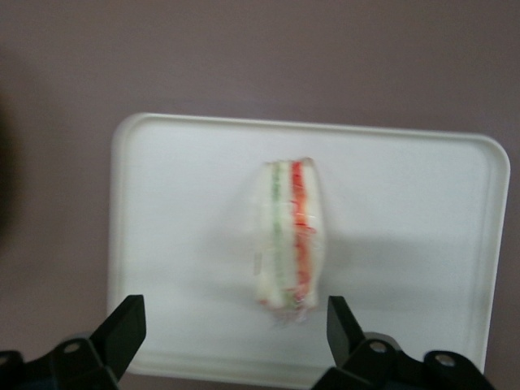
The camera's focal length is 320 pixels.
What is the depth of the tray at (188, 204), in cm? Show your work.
Physical size ≈ 38.8 cm
Edges: (108, 243), (496, 268)
Size in the image = √((496 - 108)² + (268 - 243)²) = 389 px
Depth = focal length × physical size / size in the image = 320 × 38.8 / 389 = 31.9 cm
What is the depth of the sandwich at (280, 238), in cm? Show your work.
Physical size ≈ 6.8 cm
Edges: (255, 239), (325, 238)
Size in the image = √((325 - 255)² + (239 - 238)²) = 70 px
Depth = focal length × physical size / size in the image = 320 × 6.8 / 70 = 31.1 cm
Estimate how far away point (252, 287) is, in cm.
31.8
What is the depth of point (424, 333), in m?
0.31
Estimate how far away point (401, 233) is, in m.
0.31
